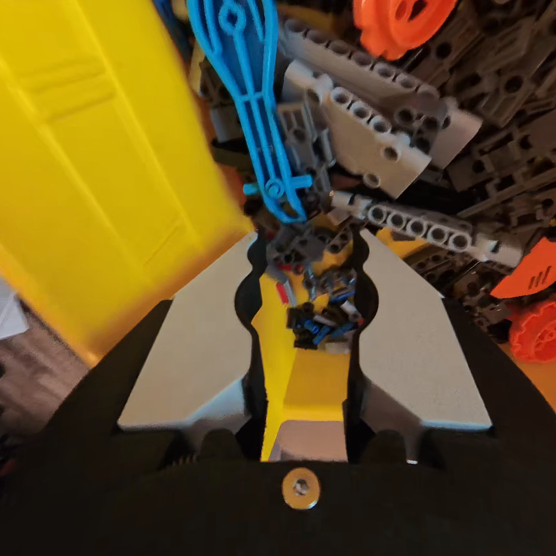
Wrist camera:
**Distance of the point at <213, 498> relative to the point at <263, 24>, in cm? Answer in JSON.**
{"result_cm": 12.0}

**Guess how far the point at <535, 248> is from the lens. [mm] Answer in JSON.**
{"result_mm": 130}

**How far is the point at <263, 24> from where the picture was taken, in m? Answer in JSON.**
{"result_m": 0.097}

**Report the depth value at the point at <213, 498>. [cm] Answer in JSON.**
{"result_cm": 5.3}

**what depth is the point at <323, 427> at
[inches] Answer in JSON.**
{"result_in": 12.5}

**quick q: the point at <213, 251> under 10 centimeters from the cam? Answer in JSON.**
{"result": false}

